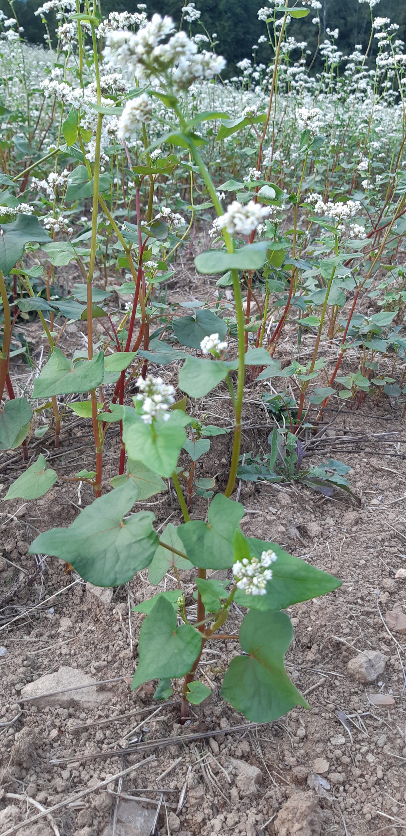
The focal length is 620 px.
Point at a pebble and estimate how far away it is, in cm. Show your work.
Location: (61, 686)
Endpoints: (22, 689), (109, 693)
Apparent size = √((109 - 22)² + (693 - 689)²) = 87 px
Actual size ≈ 5.4 cm
Distance = focal length · actual size / apparent size = 620 · 5.4 / 87 = 38.5 cm
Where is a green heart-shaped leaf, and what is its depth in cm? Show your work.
Location: (262, 669)
Endpoints: (260, 722), (265, 613)
Apparent size = √((265 - 260)² + (722 - 613)²) = 109 px
Actual size ≈ 5.5 cm
Distance = focal length · actual size / apparent size = 620 · 5.5 / 109 = 31.3 cm
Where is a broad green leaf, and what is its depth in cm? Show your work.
Location: (104, 539)
Endpoints: (29, 553), (151, 526)
Apparent size = √((151 - 29)² + (553 - 526)²) = 125 px
Actual size ≈ 5.9 cm
Distance = focal length · actual size / apparent size = 620 · 5.9 / 125 = 29.3 cm
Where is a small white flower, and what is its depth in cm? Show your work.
Location: (242, 217)
Endpoints: (215, 225), (268, 210)
Apparent size = √((268 - 215)² + (225 - 210)²) = 55 px
Actual size ≈ 2.4 cm
Distance = focal length · actual size / apparent size = 620 · 2.4 / 55 = 27.1 cm
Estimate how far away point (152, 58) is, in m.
0.272
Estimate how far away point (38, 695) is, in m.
0.375
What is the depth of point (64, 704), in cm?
37.5
